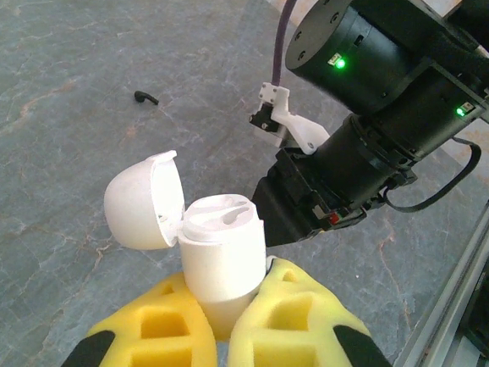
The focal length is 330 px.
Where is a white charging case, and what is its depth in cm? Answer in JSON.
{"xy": [223, 253], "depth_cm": 7.1}
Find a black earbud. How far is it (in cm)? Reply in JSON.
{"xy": [144, 96], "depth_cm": 42.6}
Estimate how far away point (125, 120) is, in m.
0.402
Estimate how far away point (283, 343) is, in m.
0.057
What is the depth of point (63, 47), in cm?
44.9
